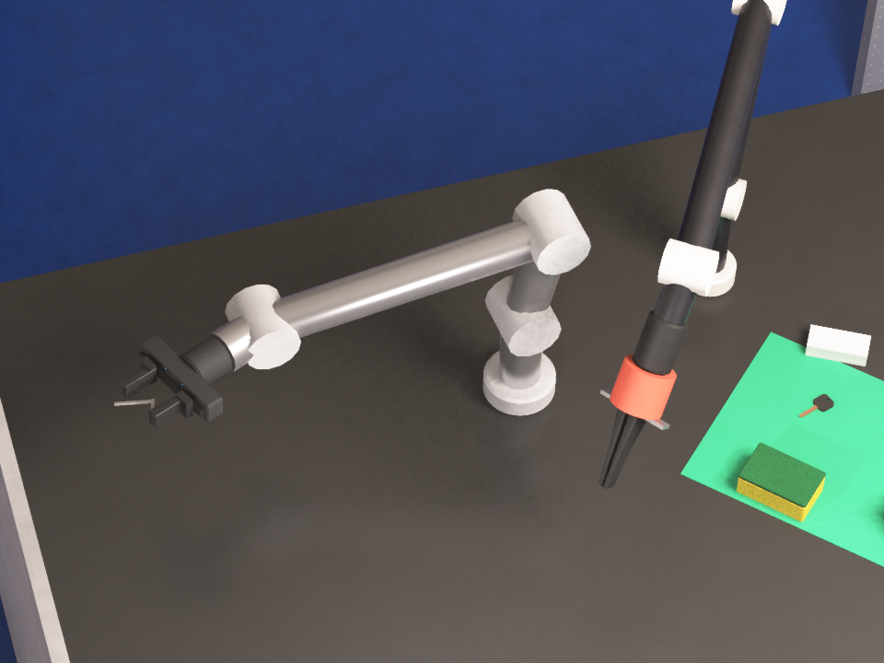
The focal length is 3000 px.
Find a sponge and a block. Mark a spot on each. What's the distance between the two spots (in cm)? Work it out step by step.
Sponge: at (781, 482), depth: about 396.6 cm
Block: at (838, 345), depth: about 413.0 cm
Gap in the image plane: about 20.4 cm
Depth gap = 413.0 - 396.6 = 16.4 cm
Total distance = sqrt(gap in the image plane^2 + depth gap^2) = sqrt(20.4^2 + 16.4^2) = 26.2 cm
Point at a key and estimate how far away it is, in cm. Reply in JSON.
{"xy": [820, 404], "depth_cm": 409.1}
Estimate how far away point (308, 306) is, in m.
3.868
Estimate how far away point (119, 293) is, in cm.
420.1
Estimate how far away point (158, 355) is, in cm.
383.9
